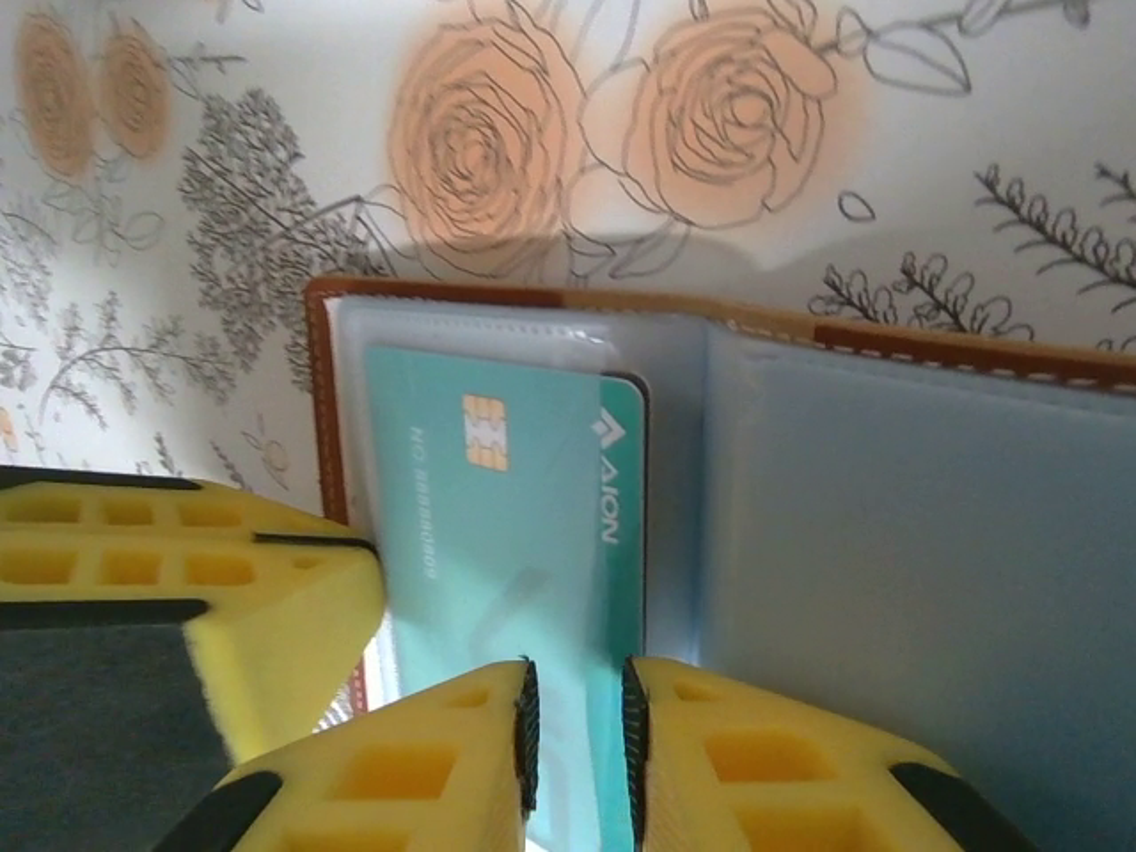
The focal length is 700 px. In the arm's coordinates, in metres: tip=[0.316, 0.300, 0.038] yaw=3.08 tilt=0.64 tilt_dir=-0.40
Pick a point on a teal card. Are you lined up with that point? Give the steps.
Teal card: pixel (506, 535)
Going straight down, the gripper lands at: (609, 665)
Offset right in the image ≈ -0.019 m
Offset up in the image ≈ 0.015 m
Image right, in the arm's axes = (cos(yaw), sin(yaw)) = (cos(3.08), sin(3.08)) = (-0.998, 0.062)
Image up, in the arm's axes = (-sin(yaw), cos(yaw)) = (-0.062, -0.998)
Move = offset right × image right + offset up × image up = -0.019 × (-0.998, 0.062) + 0.015 × (-0.062, -0.998) = (0.018, -0.016) m
Goal = tip + move = (0.316, 0.300) + (0.018, -0.016) = (0.334, 0.284) m
Distance to move = √(0.018² + (-0.016)²) = 0.024 m
Lined up (within 0.02 m)? 0.024 ≥ 0.02, so no
